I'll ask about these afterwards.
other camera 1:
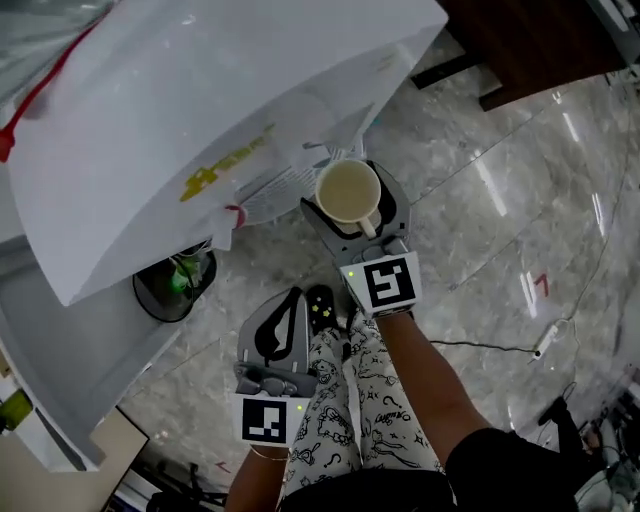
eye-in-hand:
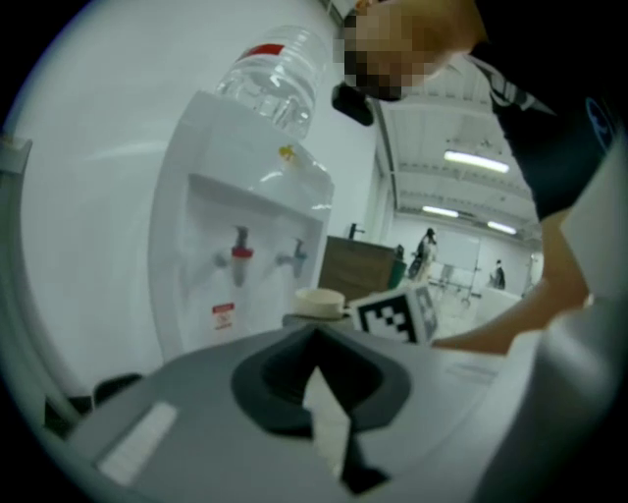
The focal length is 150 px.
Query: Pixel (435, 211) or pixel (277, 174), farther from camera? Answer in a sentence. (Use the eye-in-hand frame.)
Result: Pixel (435, 211) is the more distant one.
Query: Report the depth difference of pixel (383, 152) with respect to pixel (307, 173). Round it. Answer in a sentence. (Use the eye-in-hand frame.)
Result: It's 2.0 m deeper.
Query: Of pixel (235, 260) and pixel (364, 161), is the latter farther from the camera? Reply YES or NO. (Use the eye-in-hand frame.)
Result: YES
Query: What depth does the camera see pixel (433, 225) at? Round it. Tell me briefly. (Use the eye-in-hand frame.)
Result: Approximately 3.9 m.
